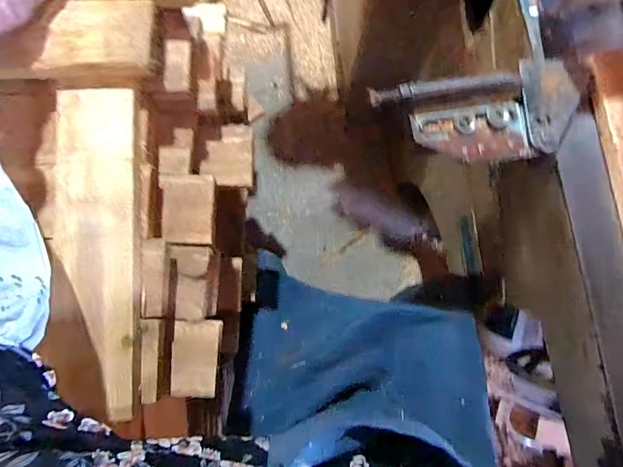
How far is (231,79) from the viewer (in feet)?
2.206

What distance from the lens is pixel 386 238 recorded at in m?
1.323

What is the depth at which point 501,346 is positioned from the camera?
109.2 centimetres

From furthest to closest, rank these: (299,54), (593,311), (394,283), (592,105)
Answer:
(299,54) → (394,283) → (592,105) → (593,311)

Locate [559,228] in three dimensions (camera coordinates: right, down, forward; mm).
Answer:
(321, -6, 488)

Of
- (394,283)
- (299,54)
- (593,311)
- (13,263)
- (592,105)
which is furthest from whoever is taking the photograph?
(299,54)

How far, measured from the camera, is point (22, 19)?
36.8cm

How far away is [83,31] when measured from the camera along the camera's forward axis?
1.304 feet

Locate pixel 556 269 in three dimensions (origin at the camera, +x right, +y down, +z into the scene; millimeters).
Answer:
(326, 48, 501)

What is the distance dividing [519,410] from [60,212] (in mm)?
1311

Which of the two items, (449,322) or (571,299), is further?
(449,322)

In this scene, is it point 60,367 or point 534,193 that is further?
point 534,193

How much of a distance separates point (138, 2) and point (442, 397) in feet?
2.192

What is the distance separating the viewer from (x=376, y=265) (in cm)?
129.9

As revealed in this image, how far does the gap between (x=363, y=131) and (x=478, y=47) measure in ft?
2.152

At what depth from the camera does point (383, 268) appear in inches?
51.07

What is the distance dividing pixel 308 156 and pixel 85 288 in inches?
42.46

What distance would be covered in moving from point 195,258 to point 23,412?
23.7cm

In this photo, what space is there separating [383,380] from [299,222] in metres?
0.786

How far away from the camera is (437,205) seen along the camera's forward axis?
89.8cm

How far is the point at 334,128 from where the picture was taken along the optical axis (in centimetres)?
137.8

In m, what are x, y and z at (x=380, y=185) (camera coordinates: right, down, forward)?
(0.249, -0.174, 1.353)

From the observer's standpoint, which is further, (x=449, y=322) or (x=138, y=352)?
(x=449, y=322)
